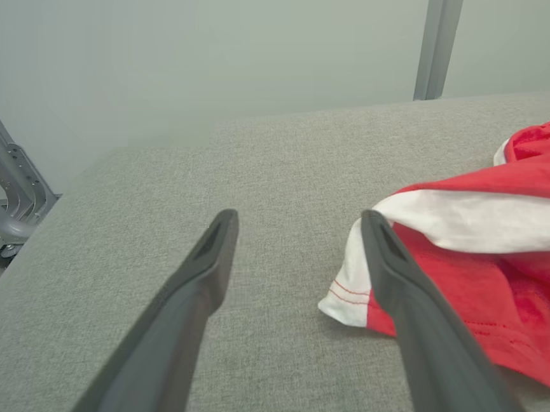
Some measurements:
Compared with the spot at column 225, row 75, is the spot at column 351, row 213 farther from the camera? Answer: no
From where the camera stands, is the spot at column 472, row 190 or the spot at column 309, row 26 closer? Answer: spot at column 472, row 190
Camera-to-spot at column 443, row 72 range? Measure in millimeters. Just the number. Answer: 680
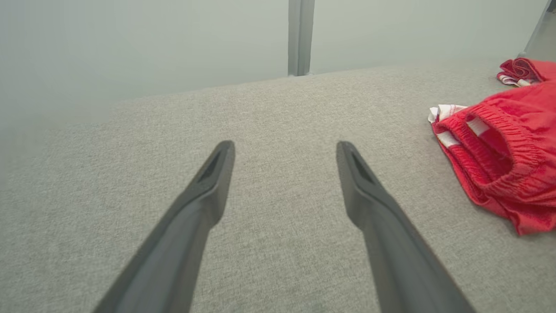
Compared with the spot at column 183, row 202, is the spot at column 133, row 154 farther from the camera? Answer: yes
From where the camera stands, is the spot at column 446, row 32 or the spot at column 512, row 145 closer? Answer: spot at column 512, row 145
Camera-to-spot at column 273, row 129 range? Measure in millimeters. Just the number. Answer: 299
